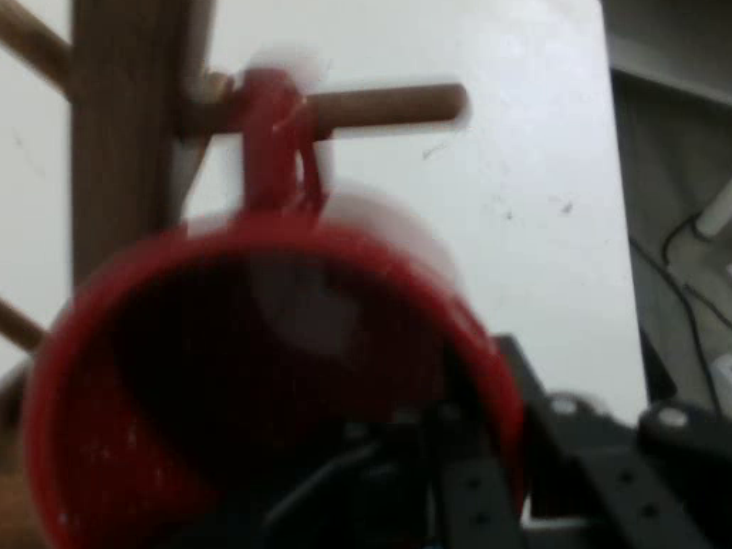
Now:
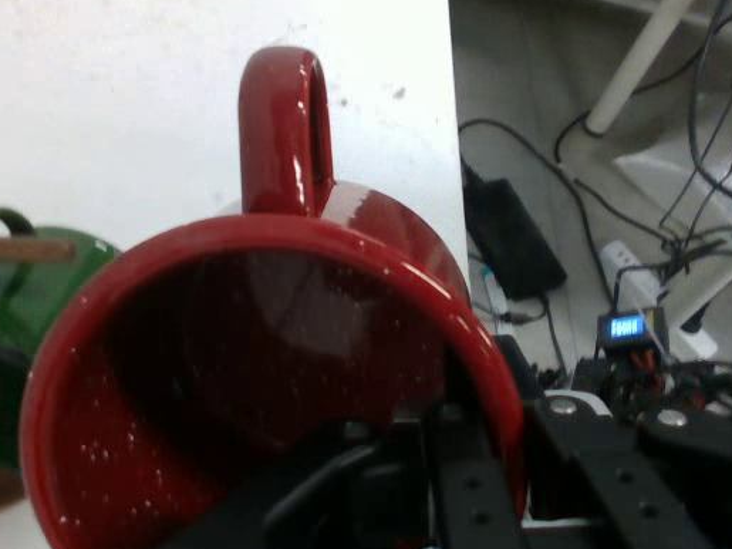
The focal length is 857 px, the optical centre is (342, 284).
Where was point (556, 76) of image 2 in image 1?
[666, 174]
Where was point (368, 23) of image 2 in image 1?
[533, 130]
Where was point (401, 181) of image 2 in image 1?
[570, 305]
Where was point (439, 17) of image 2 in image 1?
[606, 129]
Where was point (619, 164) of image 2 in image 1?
[731, 272]
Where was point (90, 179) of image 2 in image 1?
hidden
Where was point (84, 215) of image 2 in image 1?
hidden
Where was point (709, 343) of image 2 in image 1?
out of view
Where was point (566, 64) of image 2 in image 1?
[676, 163]
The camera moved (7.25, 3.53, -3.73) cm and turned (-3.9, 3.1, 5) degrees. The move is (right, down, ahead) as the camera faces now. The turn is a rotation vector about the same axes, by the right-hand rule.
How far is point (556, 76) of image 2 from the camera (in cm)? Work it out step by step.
Same point in image 1: (666, 174)
Lens distortion: small
Corrected for the turn = (666, 174) rotated by (3.9, -3.1, -5) degrees = (604, 91)
Shift in x = 604 − 556 = 48 px
Pixels from centre = 604 − 342 = 262 px
Depth = (focal length × move right − pixels from centre × move ahead) ÷ shift = (857 × 7.25 − 262 × (-3.73)) ÷ 48 = (6213.25 − (-977.26)) ÷ 48 = 7190.51 ÷ 48 = 149.8 cm
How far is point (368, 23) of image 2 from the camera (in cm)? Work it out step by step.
Same point in image 1: (533, 130)
Lens distortion: small
Corrected for the turn = (533, 130) rotated by (3.9, -3.1, -5) degrees = (471, 57)
Shift in x = 471 − 368 = 103 px
Pixels from centre = 471 − 342 = 129 px
Depth = (focal length × move right − pixels from centre × move ahead) ÷ shift = (857 × 7.25 − 129 × (-3.73)) ÷ 103 = (6213.25 − (-481.17)) ÷ 103 = 6694.42 ÷ 103 = 65.0 cm
